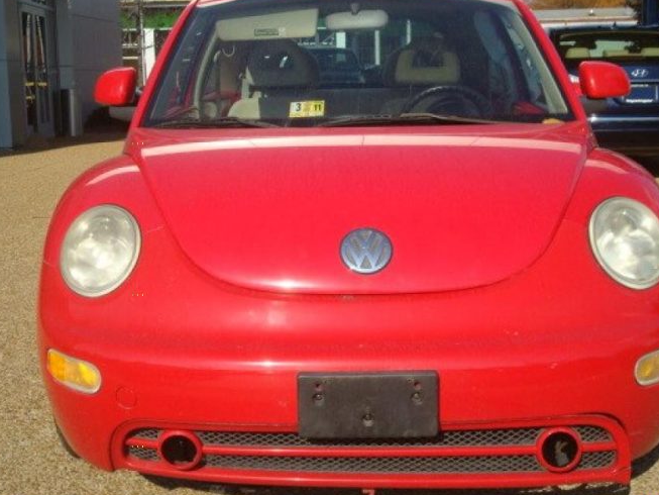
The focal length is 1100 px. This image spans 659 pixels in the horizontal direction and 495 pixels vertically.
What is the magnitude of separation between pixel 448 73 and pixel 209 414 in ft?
6.07

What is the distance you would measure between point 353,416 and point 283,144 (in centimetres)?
104

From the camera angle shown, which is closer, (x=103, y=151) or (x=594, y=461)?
(x=594, y=461)

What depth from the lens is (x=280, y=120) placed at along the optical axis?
3.79 meters

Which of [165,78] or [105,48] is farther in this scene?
[105,48]

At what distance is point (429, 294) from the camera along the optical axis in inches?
107

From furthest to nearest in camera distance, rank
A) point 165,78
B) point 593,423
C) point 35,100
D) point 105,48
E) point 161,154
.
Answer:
point 105,48 > point 35,100 > point 165,78 > point 161,154 > point 593,423

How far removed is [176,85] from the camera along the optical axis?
4.11 m

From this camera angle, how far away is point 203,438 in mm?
2769

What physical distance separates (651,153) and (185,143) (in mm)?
7812

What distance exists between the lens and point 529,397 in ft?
8.60

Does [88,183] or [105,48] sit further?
[105,48]

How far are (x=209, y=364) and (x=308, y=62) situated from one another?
1.74 metres

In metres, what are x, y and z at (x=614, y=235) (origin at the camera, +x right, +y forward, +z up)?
(0.75, 2.88, 0.03)

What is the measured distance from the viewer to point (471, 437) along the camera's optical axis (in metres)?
2.73

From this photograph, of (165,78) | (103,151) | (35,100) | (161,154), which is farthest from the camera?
(35,100)

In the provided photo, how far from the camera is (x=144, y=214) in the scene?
2957 millimetres

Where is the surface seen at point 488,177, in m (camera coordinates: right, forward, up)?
(0.44, 3.04, 0.19)

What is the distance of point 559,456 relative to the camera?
9.02 ft

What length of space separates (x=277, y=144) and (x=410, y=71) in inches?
34.6

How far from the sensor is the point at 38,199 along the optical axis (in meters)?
10.6

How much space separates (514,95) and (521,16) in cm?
46

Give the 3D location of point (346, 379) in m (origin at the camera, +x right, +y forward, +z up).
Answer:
(0.04, 2.62, -0.31)
